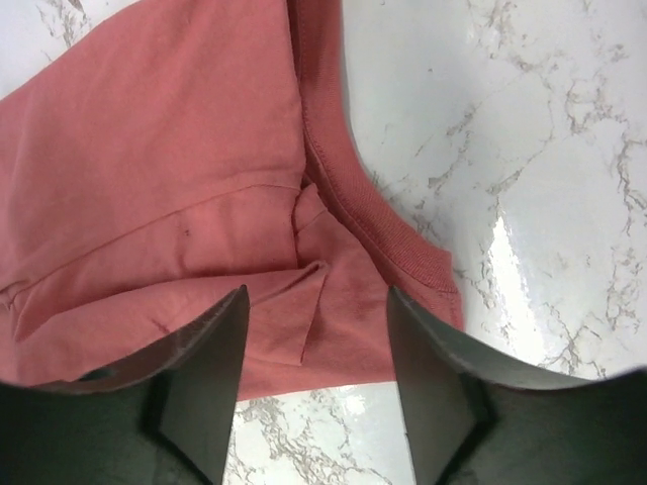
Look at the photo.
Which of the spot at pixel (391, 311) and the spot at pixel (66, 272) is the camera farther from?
The spot at pixel (66, 272)
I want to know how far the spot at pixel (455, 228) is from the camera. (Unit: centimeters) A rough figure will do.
Around 19 cm
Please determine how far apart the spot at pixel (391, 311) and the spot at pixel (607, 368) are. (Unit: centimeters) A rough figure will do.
Around 11 cm
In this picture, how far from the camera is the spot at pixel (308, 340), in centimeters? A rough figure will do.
Around 20 cm
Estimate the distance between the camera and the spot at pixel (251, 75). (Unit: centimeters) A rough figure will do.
Around 19 cm
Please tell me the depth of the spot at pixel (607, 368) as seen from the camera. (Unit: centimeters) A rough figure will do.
Around 18 cm
